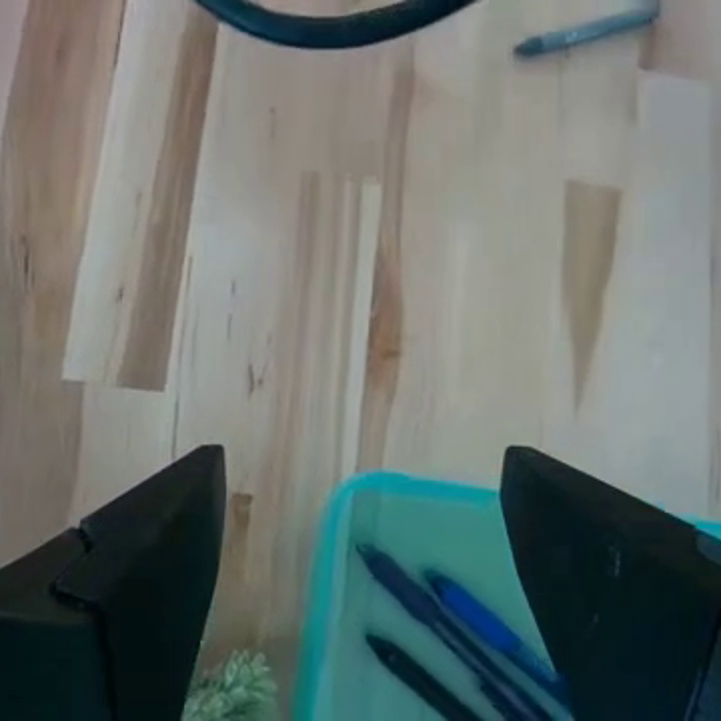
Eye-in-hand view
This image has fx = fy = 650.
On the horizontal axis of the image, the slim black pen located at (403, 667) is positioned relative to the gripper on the right.
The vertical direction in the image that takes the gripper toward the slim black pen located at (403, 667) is down.
